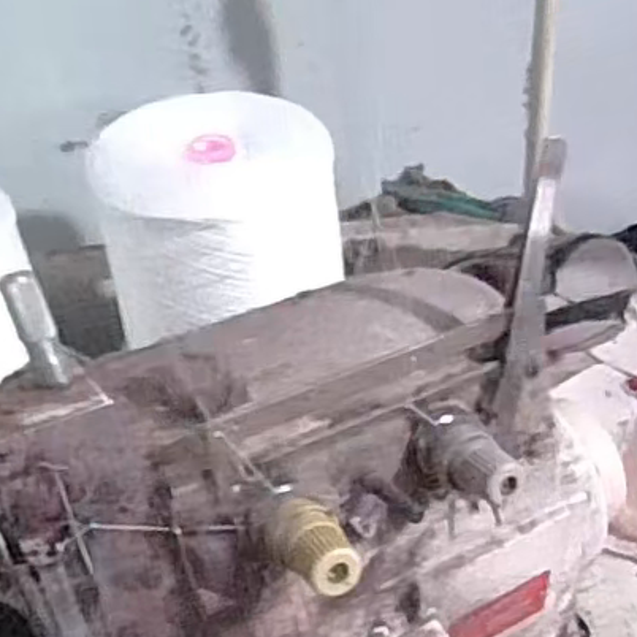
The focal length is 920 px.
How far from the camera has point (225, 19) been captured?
0.750 meters

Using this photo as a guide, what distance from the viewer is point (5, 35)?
0.715 m

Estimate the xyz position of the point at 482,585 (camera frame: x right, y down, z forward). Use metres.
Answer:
(0.068, 0.112, 0.371)

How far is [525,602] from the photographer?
40.2cm

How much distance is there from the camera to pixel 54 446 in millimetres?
284

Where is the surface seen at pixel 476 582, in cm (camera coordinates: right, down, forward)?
(6.5, 11.0, 36.8)

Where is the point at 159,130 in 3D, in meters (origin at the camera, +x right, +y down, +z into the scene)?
(-0.089, -0.106, 0.567)

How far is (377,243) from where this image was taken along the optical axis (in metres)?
0.705

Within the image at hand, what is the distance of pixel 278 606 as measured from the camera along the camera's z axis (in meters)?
0.315

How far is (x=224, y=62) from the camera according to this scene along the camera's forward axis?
763 millimetres

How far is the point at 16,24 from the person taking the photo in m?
0.714

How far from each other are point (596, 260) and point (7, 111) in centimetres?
44.4

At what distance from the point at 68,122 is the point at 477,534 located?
512mm

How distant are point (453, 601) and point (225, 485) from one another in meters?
0.124

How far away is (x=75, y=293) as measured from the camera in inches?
27.82
